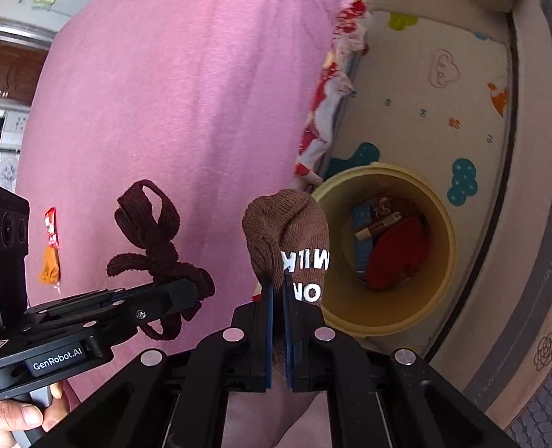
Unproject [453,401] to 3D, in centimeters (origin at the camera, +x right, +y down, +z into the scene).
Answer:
(4.7, 4.7, 4.5)

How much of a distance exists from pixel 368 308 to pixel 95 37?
934mm

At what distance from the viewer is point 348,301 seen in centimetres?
50.8

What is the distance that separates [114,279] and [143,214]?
0.816 ft

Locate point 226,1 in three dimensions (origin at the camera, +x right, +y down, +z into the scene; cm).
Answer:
(-5.9, -26.8, 22.6)

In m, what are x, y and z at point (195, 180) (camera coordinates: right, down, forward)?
(-0.090, -0.049, 0.280)

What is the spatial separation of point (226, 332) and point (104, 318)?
73 mm

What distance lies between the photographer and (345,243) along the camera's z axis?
660 mm

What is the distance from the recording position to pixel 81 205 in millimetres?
399

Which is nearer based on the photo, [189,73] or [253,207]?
[253,207]

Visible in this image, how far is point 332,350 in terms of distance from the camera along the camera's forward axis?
7.1 centimetres

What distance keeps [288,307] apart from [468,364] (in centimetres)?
50.3

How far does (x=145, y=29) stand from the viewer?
288 mm

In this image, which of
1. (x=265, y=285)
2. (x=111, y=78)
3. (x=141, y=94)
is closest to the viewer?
(x=265, y=285)

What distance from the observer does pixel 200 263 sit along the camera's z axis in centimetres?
33.8

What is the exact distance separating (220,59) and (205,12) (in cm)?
8.1

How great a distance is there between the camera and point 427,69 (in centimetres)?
54.9

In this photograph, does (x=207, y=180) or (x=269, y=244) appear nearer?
(x=269, y=244)

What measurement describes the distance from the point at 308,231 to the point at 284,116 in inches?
10.65

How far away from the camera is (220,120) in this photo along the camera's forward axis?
272mm

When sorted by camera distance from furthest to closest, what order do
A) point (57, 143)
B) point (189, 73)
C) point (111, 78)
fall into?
point (57, 143) > point (111, 78) > point (189, 73)

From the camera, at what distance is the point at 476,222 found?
52.1 cm

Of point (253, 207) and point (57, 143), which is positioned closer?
point (253, 207)
